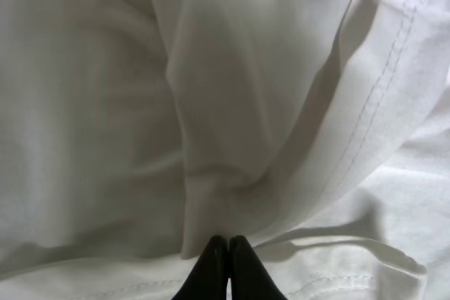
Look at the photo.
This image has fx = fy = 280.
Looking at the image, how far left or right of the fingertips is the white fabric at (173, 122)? For the white fabric at (173, 122): 2 centimetres to the left.
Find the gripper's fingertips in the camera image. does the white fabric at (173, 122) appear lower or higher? The white fabric at (173, 122) is higher in the camera image.
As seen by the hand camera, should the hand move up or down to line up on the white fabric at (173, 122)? Shift up.
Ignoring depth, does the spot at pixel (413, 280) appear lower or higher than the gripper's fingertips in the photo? In the photo, the spot at pixel (413, 280) appears lower than the gripper's fingertips.
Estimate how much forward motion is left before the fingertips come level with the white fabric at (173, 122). About 3 centimetres along the axis.
